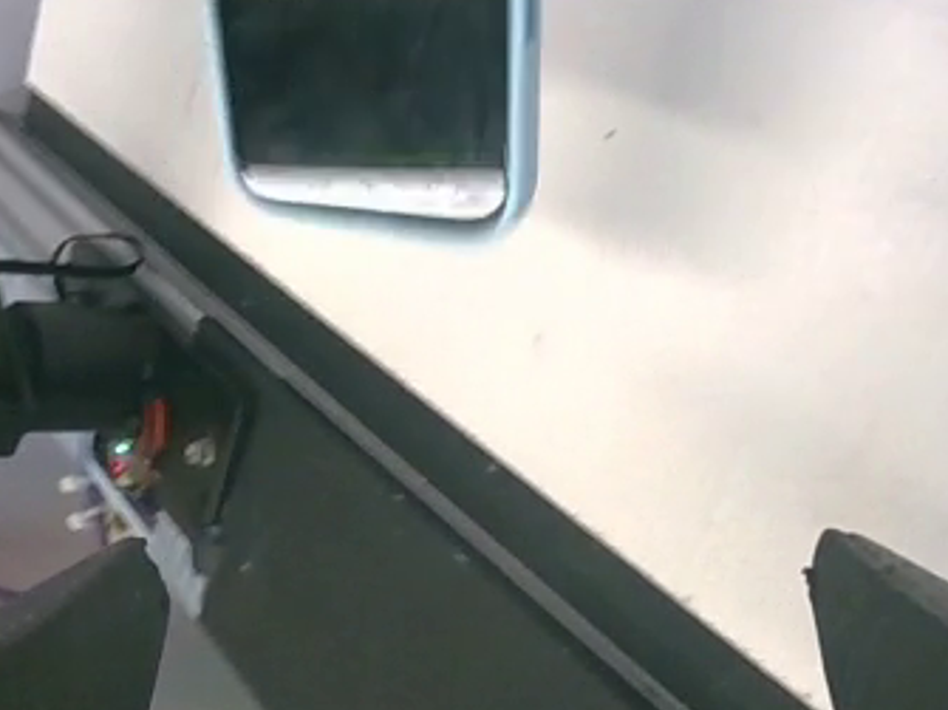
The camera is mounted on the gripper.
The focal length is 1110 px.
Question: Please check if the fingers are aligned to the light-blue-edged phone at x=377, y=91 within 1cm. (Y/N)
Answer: N

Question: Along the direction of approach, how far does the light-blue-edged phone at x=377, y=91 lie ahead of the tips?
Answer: Approx. 12.2cm.

